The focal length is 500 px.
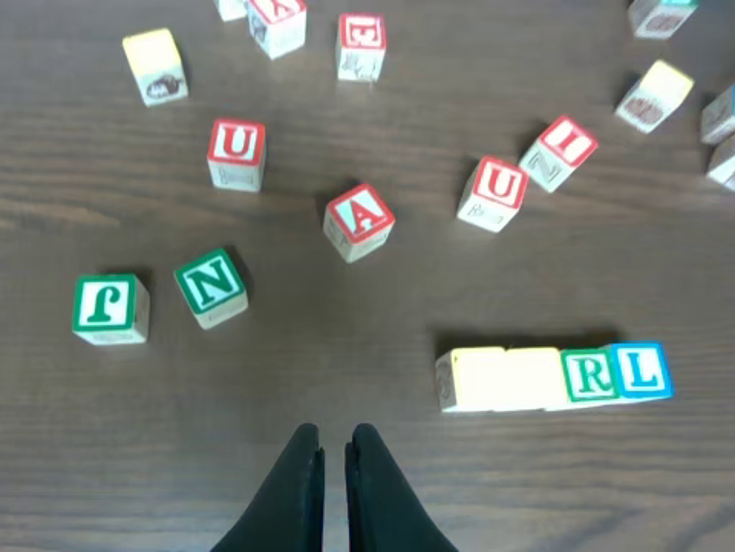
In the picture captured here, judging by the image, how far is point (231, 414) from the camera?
0.861 ft

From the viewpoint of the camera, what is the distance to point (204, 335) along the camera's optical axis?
0.274 meters

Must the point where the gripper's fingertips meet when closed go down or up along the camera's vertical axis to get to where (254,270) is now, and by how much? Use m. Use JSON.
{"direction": "up", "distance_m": 0.037}

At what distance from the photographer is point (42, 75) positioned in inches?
12.36

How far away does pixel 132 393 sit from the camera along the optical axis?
0.845ft

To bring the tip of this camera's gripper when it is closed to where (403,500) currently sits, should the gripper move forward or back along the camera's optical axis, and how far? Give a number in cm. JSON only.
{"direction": "back", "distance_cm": 2.6}

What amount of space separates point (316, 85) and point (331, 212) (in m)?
0.118

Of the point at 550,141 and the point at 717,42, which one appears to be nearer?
the point at 550,141

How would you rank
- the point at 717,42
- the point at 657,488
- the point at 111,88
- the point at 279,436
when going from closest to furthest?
1. the point at 279,436
2. the point at 657,488
3. the point at 111,88
4. the point at 717,42

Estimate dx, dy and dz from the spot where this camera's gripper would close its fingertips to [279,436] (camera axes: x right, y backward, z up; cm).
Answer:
(-3.9, -16.8, -5.2)

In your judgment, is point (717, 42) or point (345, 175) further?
point (717, 42)

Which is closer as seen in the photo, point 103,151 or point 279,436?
point 279,436

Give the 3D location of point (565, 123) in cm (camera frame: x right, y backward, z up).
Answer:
(12.6, -32.8, 9.8)

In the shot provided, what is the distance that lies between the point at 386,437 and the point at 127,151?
0.236 meters

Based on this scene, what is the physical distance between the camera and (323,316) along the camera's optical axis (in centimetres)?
29.0

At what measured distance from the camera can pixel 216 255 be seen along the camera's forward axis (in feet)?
0.853

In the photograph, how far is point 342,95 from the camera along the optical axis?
0.346 metres

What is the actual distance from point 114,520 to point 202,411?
66 mm

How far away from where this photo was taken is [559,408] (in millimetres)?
280

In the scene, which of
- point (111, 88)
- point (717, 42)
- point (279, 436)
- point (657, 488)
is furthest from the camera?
point (717, 42)

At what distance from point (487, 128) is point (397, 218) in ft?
0.330

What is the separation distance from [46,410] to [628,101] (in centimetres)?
42.0

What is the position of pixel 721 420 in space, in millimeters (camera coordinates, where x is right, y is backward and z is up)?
(209, -308, -86)

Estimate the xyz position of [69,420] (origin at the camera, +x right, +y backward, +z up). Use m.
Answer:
(-0.156, -0.247, -0.076)

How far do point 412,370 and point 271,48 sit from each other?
0.775 ft

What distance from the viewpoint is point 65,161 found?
0.296 m

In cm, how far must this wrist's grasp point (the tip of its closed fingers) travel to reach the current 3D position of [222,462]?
18.4
